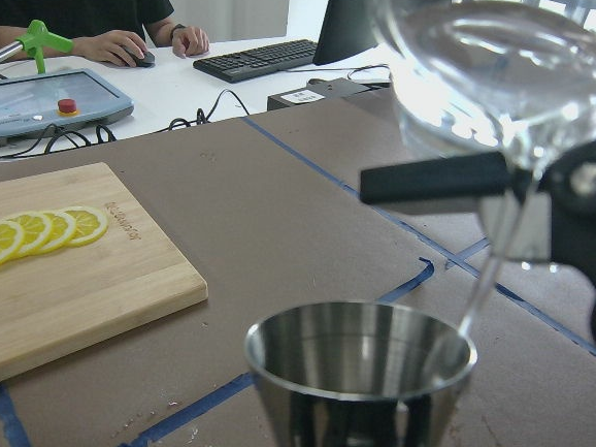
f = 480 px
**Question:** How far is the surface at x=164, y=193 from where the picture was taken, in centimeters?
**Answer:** Around 53.3 centimeters.

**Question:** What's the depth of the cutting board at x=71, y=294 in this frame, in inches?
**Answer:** Depth: 14.6 inches.

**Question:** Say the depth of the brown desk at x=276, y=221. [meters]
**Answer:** Somewhere near 0.512 meters.

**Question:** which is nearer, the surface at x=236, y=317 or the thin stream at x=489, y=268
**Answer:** the surface at x=236, y=317

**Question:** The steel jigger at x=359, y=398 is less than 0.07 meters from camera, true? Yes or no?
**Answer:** no

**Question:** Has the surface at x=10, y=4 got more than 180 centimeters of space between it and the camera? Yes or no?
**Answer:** no

